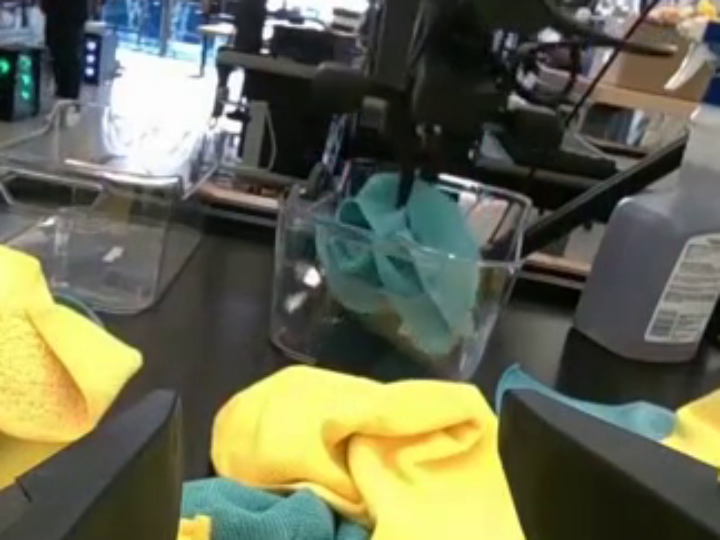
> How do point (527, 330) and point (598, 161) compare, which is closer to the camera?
Point (527, 330)
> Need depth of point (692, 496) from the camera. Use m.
~0.073m
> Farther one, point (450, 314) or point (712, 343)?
Point (712, 343)
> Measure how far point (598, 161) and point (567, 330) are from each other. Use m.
~0.533m
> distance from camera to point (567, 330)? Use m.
~0.686m
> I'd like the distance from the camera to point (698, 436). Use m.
~0.408m
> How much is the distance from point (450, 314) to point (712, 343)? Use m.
~0.374m
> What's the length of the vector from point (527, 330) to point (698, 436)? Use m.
~0.262m
